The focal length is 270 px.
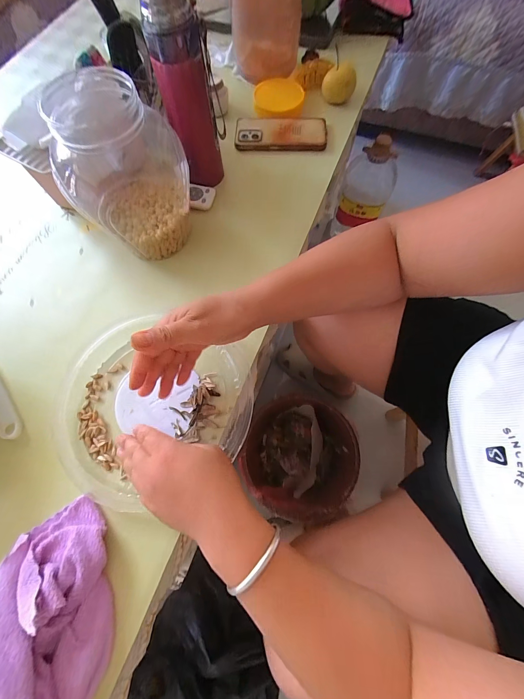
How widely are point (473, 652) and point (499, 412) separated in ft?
0.636

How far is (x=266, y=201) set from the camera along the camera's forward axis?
0.473m

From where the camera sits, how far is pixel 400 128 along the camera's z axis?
3.537 ft

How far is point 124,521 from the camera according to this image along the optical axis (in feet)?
0.996

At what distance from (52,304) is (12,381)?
117 mm

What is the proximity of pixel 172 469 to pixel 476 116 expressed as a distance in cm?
148.5

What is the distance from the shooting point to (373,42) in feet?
2.036

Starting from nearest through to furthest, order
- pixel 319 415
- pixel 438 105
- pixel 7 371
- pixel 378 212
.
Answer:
pixel 7 371 → pixel 319 415 → pixel 378 212 → pixel 438 105

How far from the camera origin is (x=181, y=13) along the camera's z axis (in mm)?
293

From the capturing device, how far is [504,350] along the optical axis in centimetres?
24.8

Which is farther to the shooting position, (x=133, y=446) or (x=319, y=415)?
(x=319, y=415)

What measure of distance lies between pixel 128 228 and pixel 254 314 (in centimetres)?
25.9

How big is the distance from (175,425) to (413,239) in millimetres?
341

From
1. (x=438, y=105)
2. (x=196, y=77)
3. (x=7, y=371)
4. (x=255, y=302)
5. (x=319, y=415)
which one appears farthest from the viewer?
(x=438, y=105)

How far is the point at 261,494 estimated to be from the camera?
0.526 meters

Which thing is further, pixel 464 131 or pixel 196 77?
pixel 464 131

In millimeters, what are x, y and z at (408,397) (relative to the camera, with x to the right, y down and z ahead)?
(257, 84, 482)

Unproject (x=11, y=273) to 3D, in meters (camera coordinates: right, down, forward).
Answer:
(-0.382, -0.116, 0.419)

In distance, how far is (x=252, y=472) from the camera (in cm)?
64.9

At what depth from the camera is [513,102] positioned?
3.057ft

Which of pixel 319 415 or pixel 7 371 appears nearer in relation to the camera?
pixel 7 371

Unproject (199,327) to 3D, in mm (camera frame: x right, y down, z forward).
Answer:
(-56, -20, 246)

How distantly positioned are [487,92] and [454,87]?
4.27 inches
